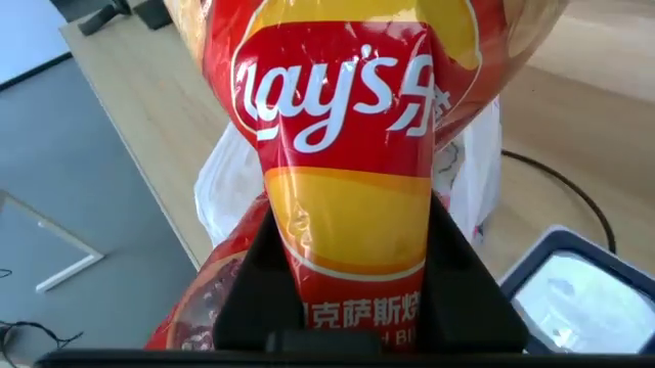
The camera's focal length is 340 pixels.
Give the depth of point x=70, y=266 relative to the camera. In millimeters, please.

Estimated at 1503 mm.

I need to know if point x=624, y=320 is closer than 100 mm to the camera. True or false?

false

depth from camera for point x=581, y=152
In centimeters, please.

I'd estimate 38.3 cm.

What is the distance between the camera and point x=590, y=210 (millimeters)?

335 mm from the camera.

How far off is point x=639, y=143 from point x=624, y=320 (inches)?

Estimated: 10.8 in.

